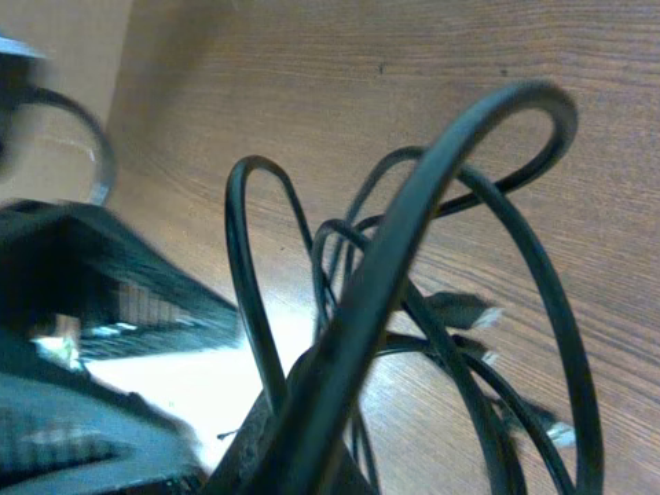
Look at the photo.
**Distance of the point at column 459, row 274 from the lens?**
13.5 inches

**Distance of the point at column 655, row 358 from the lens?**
10.3 inches

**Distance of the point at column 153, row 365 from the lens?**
24.8 inches

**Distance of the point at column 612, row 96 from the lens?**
11.4 inches

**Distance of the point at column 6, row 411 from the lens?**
3.9 inches

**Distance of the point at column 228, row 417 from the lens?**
19.9 inches

